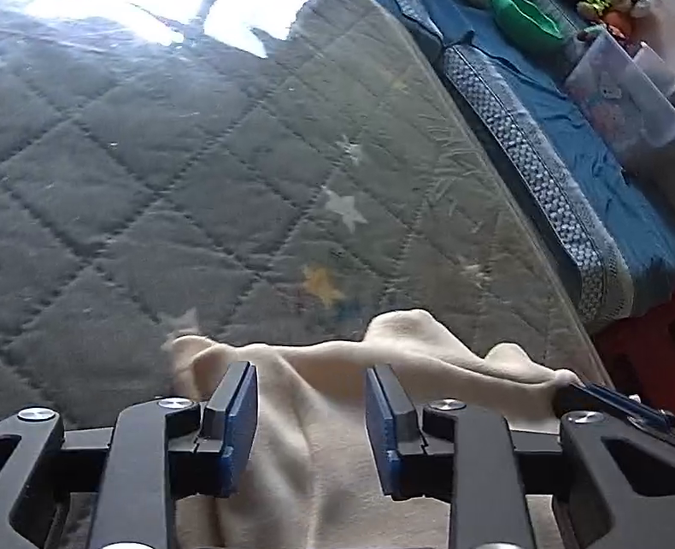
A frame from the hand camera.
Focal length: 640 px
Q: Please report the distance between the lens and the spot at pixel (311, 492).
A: Approx. 0.191 m.
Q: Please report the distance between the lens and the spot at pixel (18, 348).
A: Approx. 0.190 m.
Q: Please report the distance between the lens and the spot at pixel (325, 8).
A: Approx. 0.477 m.
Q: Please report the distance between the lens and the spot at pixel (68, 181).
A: Approx. 0.241 m.
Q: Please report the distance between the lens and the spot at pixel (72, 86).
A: Approx. 0.272 m.
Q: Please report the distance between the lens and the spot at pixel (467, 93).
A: Approx. 1.601 m.
